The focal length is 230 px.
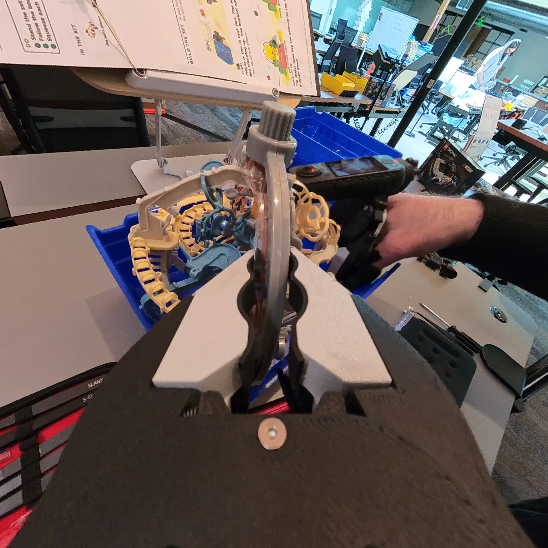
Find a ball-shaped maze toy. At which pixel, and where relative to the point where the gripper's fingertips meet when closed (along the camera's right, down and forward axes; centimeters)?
[207,225], offset (-5.0, -2.1, 2.1)

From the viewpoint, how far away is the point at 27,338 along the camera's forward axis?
0.765 feet

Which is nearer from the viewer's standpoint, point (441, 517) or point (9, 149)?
point (441, 517)

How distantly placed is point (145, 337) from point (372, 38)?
706.0 cm

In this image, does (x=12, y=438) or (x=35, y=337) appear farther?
(x=35, y=337)

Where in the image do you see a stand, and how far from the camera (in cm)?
[200, 87], 30.8 cm

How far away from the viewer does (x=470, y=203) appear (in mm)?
243

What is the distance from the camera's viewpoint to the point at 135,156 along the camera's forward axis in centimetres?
46.5

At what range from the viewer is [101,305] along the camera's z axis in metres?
0.270

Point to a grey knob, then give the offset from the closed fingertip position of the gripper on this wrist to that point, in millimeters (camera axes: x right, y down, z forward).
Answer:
(277,121), offset (2, -69, -25)

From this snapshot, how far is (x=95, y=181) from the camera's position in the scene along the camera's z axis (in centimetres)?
39.4

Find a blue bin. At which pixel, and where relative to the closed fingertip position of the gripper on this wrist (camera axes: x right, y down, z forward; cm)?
(112, 246), offset (-16.4, -1.3, 8.3)

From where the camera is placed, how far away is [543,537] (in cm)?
19.5

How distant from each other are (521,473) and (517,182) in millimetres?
2305

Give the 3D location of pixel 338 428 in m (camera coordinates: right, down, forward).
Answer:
(0.014, 0.034, 0.050)

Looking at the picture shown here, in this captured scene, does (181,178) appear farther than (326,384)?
Yes

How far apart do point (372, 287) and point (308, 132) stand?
502 mm

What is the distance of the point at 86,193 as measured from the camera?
1.221 ft

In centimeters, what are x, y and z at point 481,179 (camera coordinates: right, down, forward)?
(177.1, -80.8, 195.8)

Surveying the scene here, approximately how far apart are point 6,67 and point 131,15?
1.042 m

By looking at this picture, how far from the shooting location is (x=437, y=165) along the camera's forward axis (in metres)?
1.545
